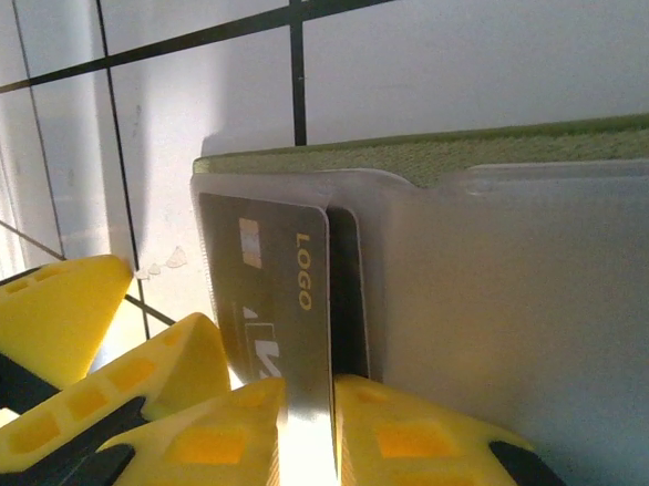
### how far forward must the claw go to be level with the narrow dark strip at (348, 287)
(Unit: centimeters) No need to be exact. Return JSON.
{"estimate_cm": 1}

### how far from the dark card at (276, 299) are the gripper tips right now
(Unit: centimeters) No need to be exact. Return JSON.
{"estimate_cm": 2}

